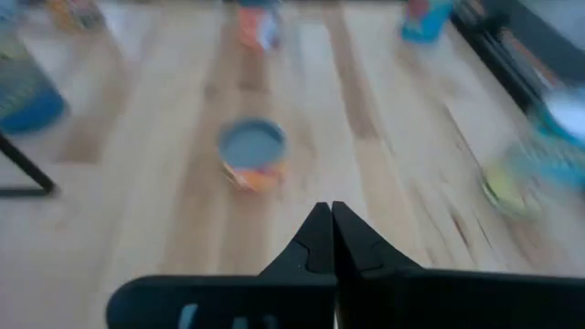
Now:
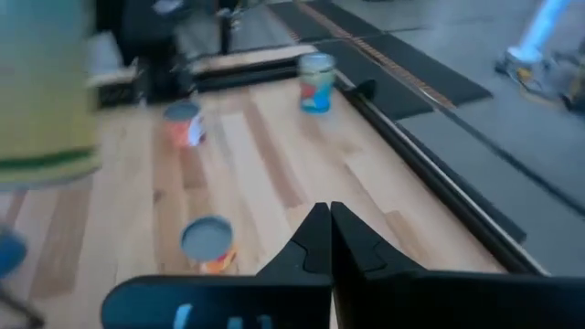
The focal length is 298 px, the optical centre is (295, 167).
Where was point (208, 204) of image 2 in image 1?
[264, 110]
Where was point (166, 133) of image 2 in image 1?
[237, 29]
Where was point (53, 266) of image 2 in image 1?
[86, 135]
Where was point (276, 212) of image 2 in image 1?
[343, 140]
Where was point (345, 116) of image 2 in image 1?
[457, 53]
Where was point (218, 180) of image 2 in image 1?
[282, 90]
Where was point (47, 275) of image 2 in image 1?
[77, 142]
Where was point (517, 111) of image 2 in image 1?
out of view
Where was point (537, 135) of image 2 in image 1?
out of view
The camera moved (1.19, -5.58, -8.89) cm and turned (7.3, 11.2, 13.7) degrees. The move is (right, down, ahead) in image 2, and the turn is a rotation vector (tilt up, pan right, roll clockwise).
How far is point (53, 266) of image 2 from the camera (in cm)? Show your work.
In image 1: (86, 135)
Lens distortion: small
With the camera's turn undone = (86, 135) rotated by (-7.3, -11.2, -13.7) degrees = (-15, 238)
Parallax in x = -15 − 53 = -68 px
Pixels from centre = -15 − 295 = -310 px
Depth = (focal length × move right − pixels from centre × move ahead) ÷ parallax = (298 × 1.19 − (-310) × (-8.89)) ÷ (-68) = (354.62 − 2755.9) ÷ (-68) = -2401.28 ÷ (-68) = 35.3 cm
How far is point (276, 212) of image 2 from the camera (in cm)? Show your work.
In image 1: (343, 140)
Lens distortion: small
With the camera's turn undone = (343, 140) rotated by (-7.3, -11.2, -13.7) degrees = (282, 174)
Parallax in y = 174 − 212 = -38 px
Pixels from centre = 174 − 167 = 7 px
Depth = (focal length × move down − pixels from centre × move ahead) ÷ parallax = (298 × (-5.58) − 7 × (-8.89)) ÷ (-38) = (-1662.84 − (-62.23)) ÷ (-38) = -1600.61 ÷ (-38) = 42.1 cm
